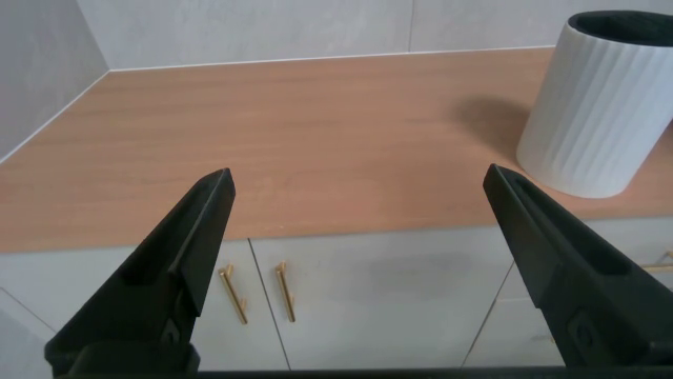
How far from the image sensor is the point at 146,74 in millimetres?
812

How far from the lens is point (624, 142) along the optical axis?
368 millimetres

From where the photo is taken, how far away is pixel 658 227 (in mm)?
459

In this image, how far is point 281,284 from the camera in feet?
1.540

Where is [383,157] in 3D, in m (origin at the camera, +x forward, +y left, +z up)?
(0.512, -0.075, 0.054)

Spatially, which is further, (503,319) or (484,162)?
(503,319)

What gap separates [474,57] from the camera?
0.811 m

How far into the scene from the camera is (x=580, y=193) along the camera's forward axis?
1.376ft

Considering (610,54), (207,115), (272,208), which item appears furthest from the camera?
(207,115)

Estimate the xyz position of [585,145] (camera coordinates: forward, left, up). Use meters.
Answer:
(0.385, -0.289, 0.054)

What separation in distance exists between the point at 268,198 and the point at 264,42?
0.515 metres

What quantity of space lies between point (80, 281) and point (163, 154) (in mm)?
215

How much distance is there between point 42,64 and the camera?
2.123 feet

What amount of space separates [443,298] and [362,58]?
1.894 feet

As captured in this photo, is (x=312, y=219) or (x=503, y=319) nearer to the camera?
(x=312, y=219)

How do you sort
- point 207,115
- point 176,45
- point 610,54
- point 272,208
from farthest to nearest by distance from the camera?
1. point 176,45
2. point 207,115
3. point 272,208
4. point 610,54

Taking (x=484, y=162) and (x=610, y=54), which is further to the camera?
(x=484, y=162)

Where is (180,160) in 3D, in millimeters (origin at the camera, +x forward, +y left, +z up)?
(532, 239, 51)

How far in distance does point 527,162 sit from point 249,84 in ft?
1.837

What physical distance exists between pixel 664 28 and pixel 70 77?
38.42 inches

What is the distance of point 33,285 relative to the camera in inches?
18.37

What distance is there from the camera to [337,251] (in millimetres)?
438

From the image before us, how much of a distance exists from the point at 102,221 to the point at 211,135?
0.718ft
